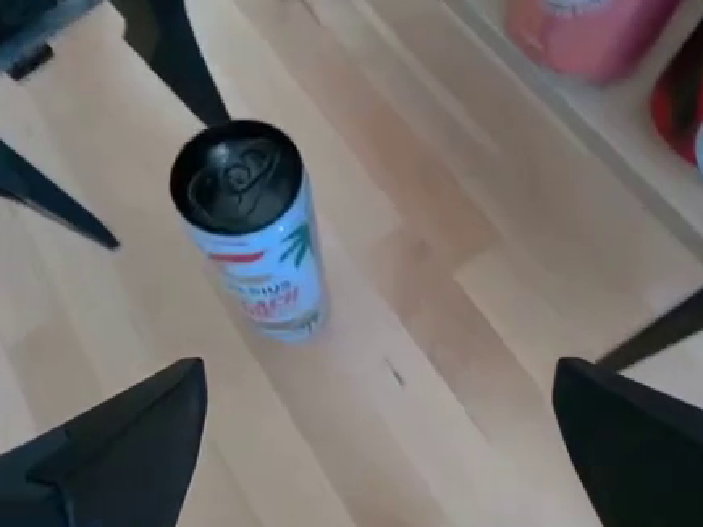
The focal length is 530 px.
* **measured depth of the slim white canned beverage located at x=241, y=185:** 8.2 inches
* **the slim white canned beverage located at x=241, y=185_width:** 1.9 inches
